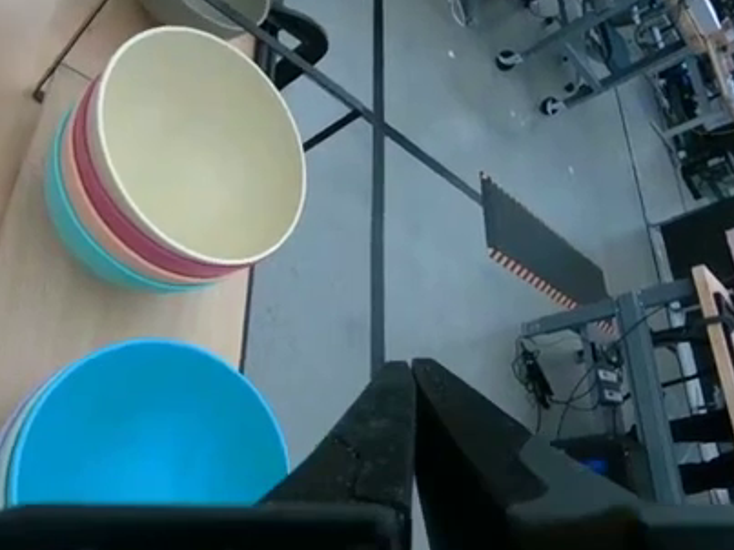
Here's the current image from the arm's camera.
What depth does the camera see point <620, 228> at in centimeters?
427.4 cm
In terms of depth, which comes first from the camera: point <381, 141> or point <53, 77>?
point <53, 77>
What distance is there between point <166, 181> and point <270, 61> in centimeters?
31.3 cm
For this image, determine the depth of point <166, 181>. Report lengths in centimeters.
42.1 cm
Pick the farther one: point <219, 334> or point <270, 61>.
point <270, 61>
